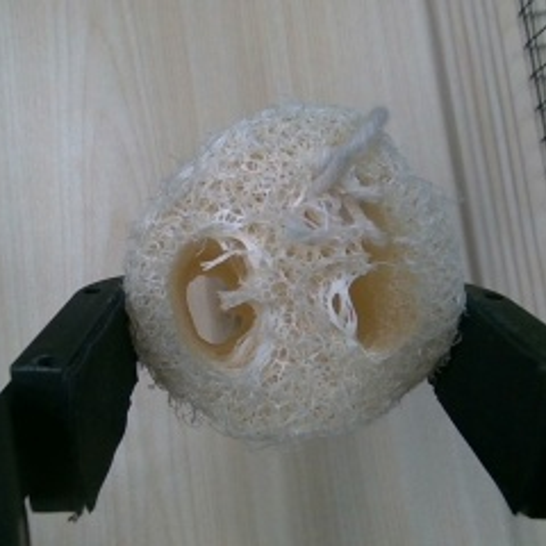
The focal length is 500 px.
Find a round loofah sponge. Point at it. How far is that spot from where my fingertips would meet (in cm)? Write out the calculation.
Where the fingertips would meet: pixel (274, 301), depth ≈ 11.2 cm
Round loofah sponge: pixel (294, 280), depth ≈ 8.1 cm
Forward = object depth - fingertip depth = 8.1 - 11.2 = -3.1 cm
Right of the fingertips ≈ 0.1 cm
Down from the fingertips ≈ -0.5 cm
Total distance = sqrt(forward^2 + right^2 + down^2) = sqrt((-3.1)^2 + 0.1^2 + (-0.5)^2) = 3.1 cm
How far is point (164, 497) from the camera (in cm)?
19.4
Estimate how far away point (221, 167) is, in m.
0.083
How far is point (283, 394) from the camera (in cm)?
8.3
